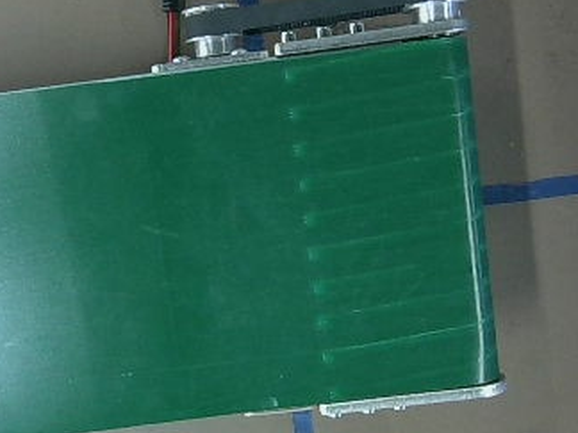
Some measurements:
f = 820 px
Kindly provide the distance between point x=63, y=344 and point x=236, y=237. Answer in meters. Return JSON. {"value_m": 0.089}
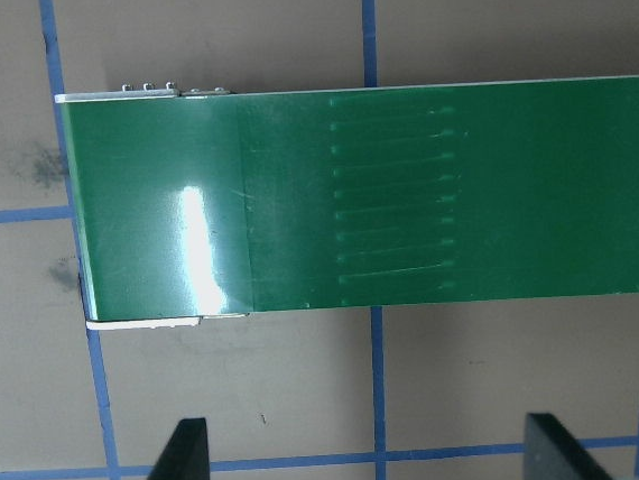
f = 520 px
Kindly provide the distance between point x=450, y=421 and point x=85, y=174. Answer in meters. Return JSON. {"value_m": 0.361}
